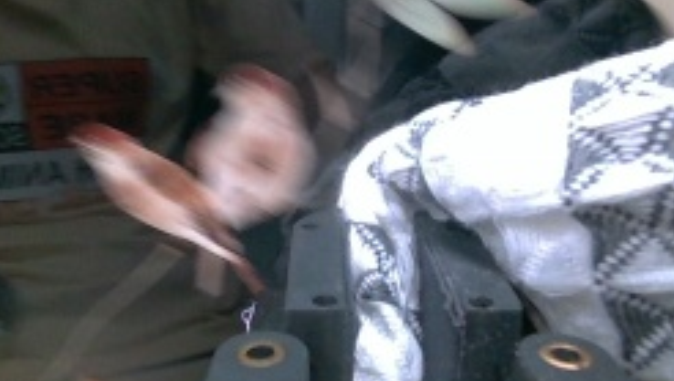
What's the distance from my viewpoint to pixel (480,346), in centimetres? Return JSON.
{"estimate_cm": 7.3}

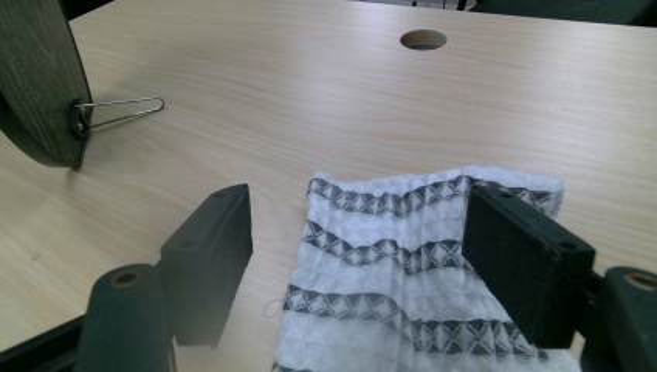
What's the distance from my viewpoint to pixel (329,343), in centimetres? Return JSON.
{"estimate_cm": 15.5}

